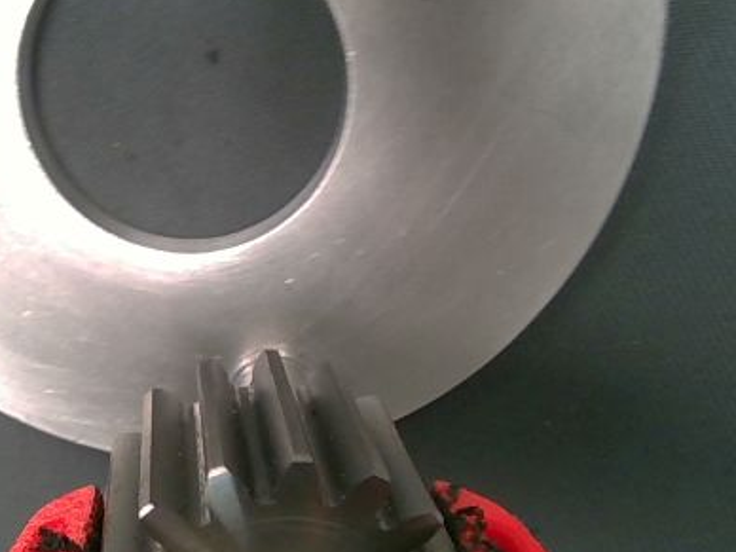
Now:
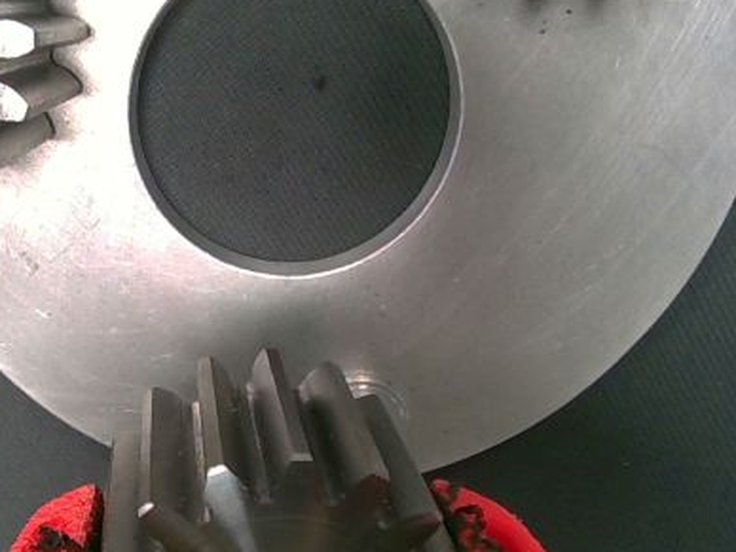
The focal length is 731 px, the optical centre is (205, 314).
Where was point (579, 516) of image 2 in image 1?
[503, 476]
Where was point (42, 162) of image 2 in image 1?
out of view
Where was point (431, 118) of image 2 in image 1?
[326, 89]
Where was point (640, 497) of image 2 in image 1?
[562, 455]
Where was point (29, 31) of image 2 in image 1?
out of view
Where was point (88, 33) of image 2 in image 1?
out of view
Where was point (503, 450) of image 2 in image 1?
[423, 415]
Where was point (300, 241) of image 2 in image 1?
[206, 218]
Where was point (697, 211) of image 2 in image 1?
[596, 173]
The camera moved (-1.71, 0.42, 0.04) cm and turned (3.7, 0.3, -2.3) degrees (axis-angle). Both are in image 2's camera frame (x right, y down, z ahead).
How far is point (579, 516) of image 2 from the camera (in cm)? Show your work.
In image 1: (503, 476)
Lens distortion: small
With the camera's turn undone = (503, 476) rotated by (-3.7, -0.3, 2.3) degrees = (496, 538)
Parallax in x = 496 - 579 = -83 px
Pixels from centre = 496 - 205 = 291 px
Depth = (focal length × move right - pixels from centre × move ahead) / parallax = (731 × (-1.71) - 291 × 0.04) / (-83) = (-1250.01 - 11.64) / (-83) = -1261.65 / (-83) = 15.2 cm
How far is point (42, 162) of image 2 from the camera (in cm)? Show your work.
In image 1: out of view, so can't triangulate
Estimated depth ≈ 12.3 cm
